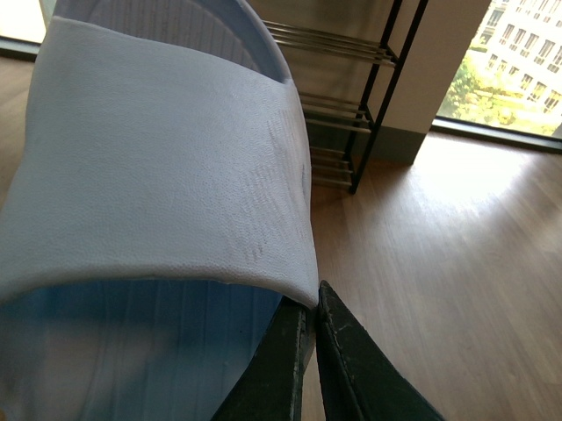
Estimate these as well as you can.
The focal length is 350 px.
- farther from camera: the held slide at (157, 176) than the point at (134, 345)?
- No.
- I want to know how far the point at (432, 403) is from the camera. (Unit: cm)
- 55.6 centimeters.
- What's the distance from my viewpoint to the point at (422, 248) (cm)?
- 83.9 centimeters.
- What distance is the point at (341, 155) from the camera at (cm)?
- 107.4 centimeters.
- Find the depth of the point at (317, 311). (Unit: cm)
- 8.3 centimeters.
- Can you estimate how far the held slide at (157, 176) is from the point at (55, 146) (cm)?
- 2.7 centimeters.
